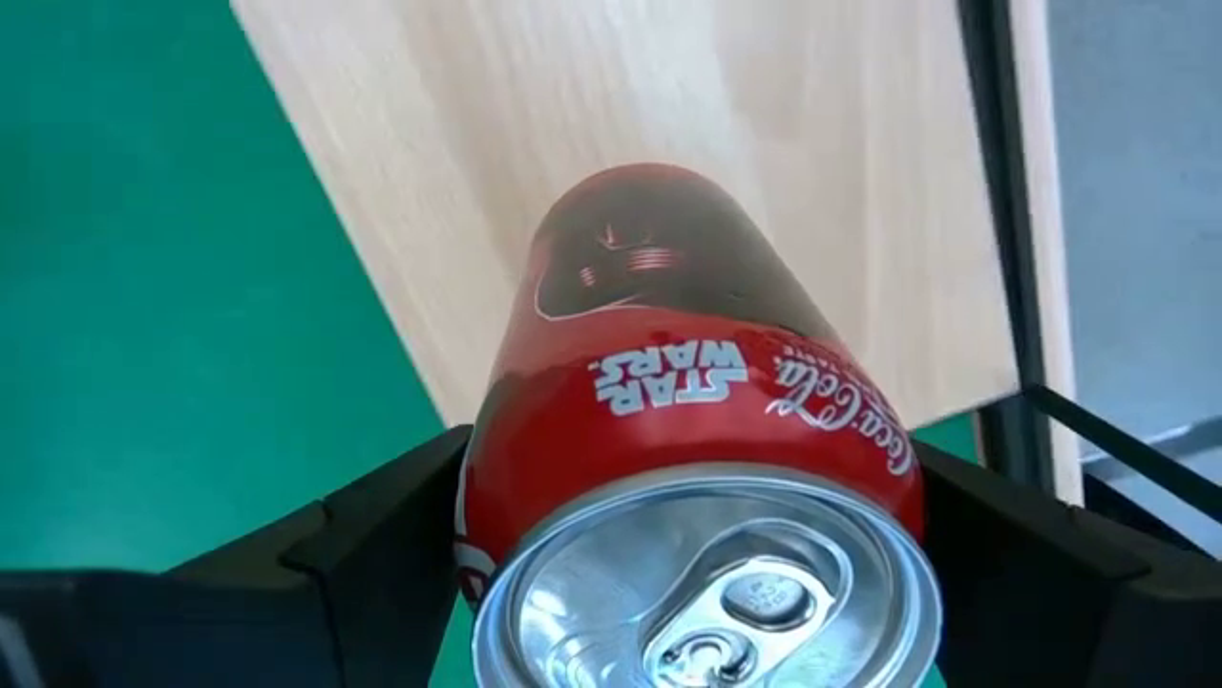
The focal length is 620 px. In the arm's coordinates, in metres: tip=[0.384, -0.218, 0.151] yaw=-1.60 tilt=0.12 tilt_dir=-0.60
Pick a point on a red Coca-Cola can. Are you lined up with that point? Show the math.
Red Coca-Cola can: pixel (697, 442)
Where the gripper would land: (677, 451)
Error right in the picture ≈ -0.005 m (measured in the arm's xy plane; from this camera angle, the point appears right of the landing spot)
Error up in the picture ≈ 0.019 m
Picture right, in the arm's axes = (cos(yaw), sin(yaw)) = (cos(-1.60), sin(-1.60)) = (-0.029, -1.000)
Picture up, in the arm's axes = (-sin(yaw), cos(yaw)) = (1.000, -0.029)
Move = error right · picture right + error up · picture up = -0.005 · (-0.029, -1.000) + 0.019 · (1.000, -0.029) = (0.019, 0.004) m
New position = tip + move = (0.384, -0.218) + (0.019, 0.004) = (0.403, -0.214) m
Distance to move = √(0.019² + 0.004²) = 0.019 m
Lined up (within 0.02 m)? 0.019 < 0.02, so yes
